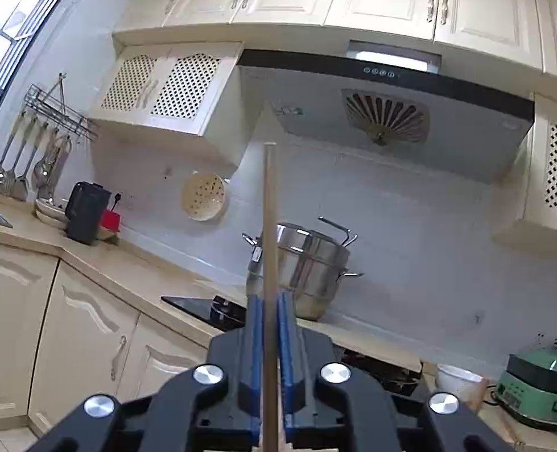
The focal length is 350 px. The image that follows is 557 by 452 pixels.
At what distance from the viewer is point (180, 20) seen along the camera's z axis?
126.2 cm

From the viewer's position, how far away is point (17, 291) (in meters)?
0.851

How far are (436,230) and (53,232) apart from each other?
143.3cm

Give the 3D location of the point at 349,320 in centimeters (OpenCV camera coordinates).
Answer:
(25.6, 34.1, 121.3)

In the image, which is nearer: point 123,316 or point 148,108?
point 123,316

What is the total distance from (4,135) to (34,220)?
1.383ft

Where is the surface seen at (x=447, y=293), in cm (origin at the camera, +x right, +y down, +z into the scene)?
(59.7, 24.1, 111.5)

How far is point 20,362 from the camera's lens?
35.02 inches

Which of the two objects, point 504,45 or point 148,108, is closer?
point 504,45

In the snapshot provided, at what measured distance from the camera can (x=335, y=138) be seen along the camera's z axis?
133.2cm

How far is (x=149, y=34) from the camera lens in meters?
1.378

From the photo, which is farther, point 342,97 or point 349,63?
point 342,97

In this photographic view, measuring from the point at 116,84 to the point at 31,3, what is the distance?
0.907m

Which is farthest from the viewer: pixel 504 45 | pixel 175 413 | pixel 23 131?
pixel 23 131

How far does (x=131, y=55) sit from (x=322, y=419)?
1849 mm

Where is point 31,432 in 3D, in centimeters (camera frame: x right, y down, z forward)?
(-93.1, 80.3, 90.4)

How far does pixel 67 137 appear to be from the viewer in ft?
4.643

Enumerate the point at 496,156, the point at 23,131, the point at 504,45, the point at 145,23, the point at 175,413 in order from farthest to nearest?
the point at 145,23
the point at 23,131
the point at 496,156
the point at 504,45
the point at 175,413

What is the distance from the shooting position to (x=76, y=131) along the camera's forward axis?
1459mm

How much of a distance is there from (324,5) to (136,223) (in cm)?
128.8

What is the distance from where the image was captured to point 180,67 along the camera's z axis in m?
1.348

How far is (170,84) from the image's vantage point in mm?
1343

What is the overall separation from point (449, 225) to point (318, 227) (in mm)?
502
